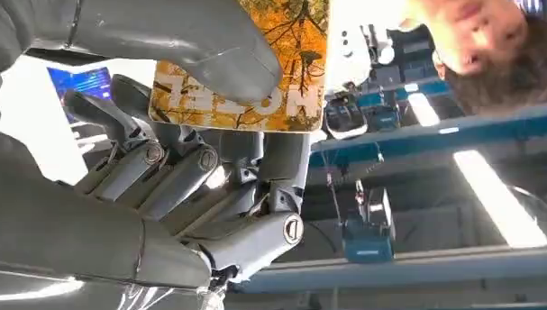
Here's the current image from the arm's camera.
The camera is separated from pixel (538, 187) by 10.1 ft.
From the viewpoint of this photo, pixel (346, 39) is 6.5 ft away.
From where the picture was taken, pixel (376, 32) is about 7.1 ft away.
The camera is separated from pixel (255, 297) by 9.5 ft.
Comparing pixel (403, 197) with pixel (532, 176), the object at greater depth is pixel (403, 197).
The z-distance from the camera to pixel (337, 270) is 8.4 ft.
